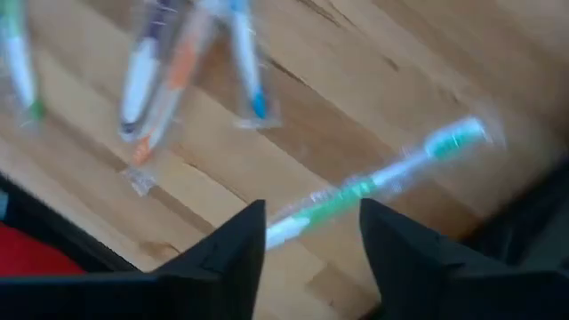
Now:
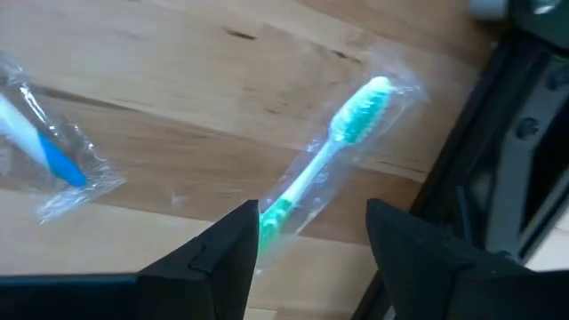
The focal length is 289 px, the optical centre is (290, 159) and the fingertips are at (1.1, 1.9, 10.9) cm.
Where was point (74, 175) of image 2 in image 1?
[261, 110]
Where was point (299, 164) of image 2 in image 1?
[392, 160]
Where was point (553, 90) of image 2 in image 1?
out of view
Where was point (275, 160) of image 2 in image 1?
[376, 150]
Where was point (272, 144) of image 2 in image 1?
[380, 139]
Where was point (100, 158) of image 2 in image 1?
[276, 106]
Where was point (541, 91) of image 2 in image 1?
out of view
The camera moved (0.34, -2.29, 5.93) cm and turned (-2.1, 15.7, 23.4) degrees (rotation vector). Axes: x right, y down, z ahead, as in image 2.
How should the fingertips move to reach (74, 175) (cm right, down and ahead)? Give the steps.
Match in image 1: (261, 110)
Lens distortion: small
With the camera's turn undone = (261, 110) rotated by (2.1, -15.7, -23.4) degrees = (157, 129)
Disparity in x = 157 - 74 = 83 px
Pixels from centre = 157 - 290 = -133 px
Depth = (focal length * move right - pixels from centre * move ahead) / disparity = (289 * 0.34 - (-133) * 5.93) / 83 = (98.26 - (-788.69)) / 83 = 886.95 / 83 = 10.7 cm
Right of the camera = (x - centre x) * depth / focal length = (74 - 290) * 10.7 / 289 = -8.0 cm
Down from the camera = (y - centre y) * depth / focal length = (175 - 159) * 10.7 / 289 = 0.6 cm
Offset = (right, down, depth) - fingertips = (-8.0, 0.6, 10.7) - (1.1, 1.9, 10.9) = (-9.1, -1.3, -0.2) cm
Between the fingers? no
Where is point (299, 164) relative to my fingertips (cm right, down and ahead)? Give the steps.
Match in image 1: (392, 160)
Lens distortion: small
With the camera's turn undone = (392, 160) rotated by (2.1, -15.7, -23.4) degrees = (302, 127)
Disparity in y = 127 - 164 = -37 px
Pixels from centre = 127 - 159 = -32 px
Depth = (focal length * move down - pixels from centre * move ahead) / disparity = (289 * (-2.29) - (-32) * 5.93) / (-37) = (-661.81 - (-189.76)) / (-37) = -472.05 / (-37) = 12.8 cm
Right of the camera = (x - centre x) * depth / focal length = (299 - 290) * 12.8 / 289 = 0.4 cm
Down from the camera = (y - centre y) * depth / focal length = (164 - 159) * 12.8 / 289 = 0.2 cm
Offset = (right, down, depth) - fingertips = (0.4, 0.2, 12.8) - (1.1, 1.9, 10.9) = (-0.7, -1.7, 1.9) cm
Between the fingers? no
